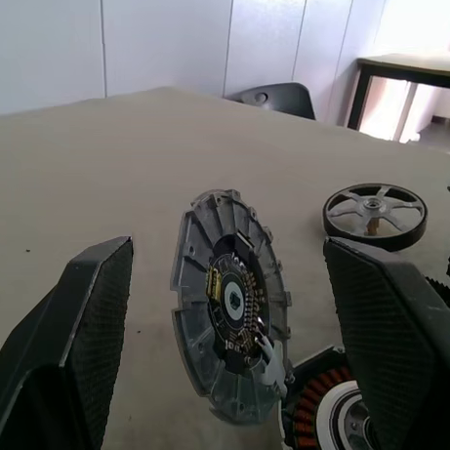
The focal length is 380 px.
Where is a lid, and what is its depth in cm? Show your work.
Location: (227, 284)
Endpoints: (230, 190), (230, 421)
Size in the image = 421 − 190 = 231 px
Actual size ≈ 8.5 cm
Depth = focal length × actual size ÷ size in the image = 380 × 8.5 ÷ 231 = 14.0 cm
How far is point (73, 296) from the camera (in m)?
0.071
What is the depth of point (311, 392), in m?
0.168
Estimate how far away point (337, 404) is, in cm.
16.2
